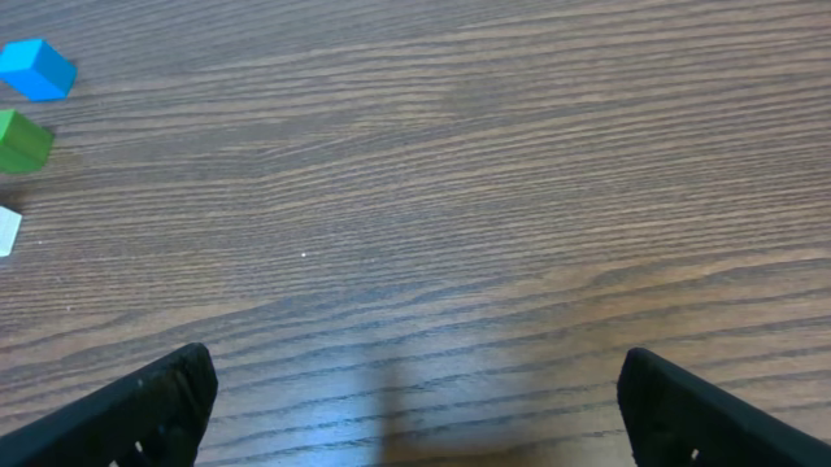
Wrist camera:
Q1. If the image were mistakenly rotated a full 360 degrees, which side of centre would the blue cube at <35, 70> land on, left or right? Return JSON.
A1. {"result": "left"}

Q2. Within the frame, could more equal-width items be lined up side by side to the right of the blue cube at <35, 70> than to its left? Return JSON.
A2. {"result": "yes"}

